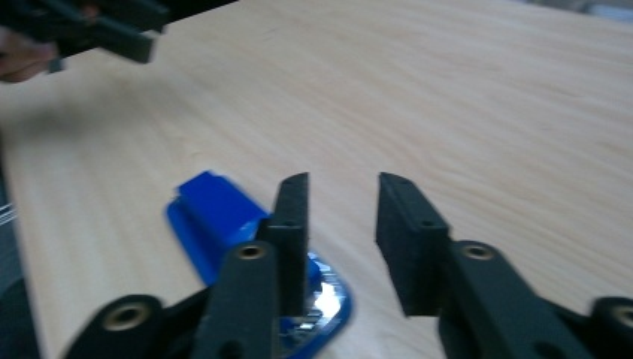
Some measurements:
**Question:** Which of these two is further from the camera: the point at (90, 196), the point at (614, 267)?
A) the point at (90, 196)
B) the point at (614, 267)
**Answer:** A

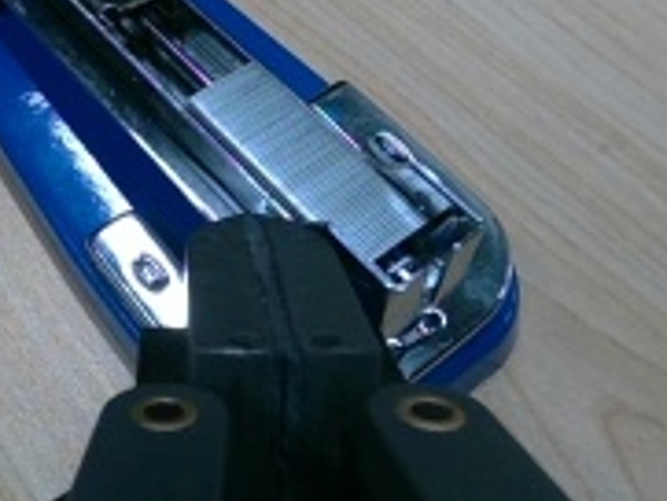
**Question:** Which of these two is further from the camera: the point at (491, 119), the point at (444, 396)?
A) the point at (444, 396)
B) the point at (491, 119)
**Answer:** B

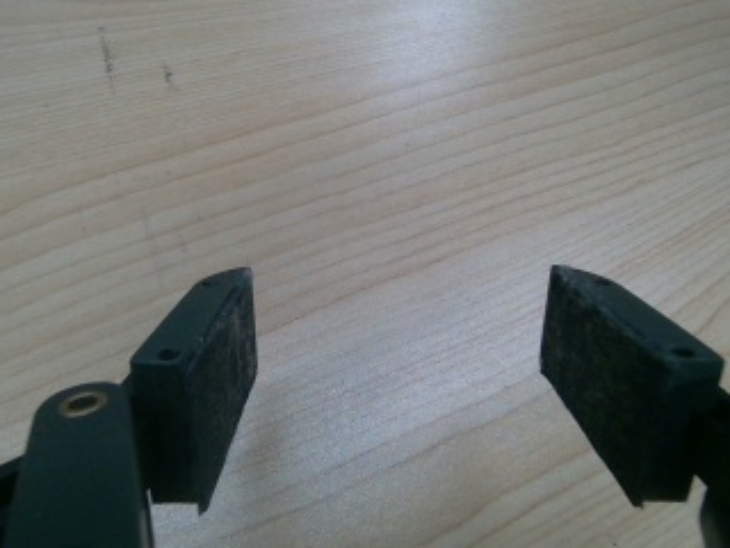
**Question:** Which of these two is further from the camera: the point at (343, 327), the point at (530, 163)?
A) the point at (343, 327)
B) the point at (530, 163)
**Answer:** B

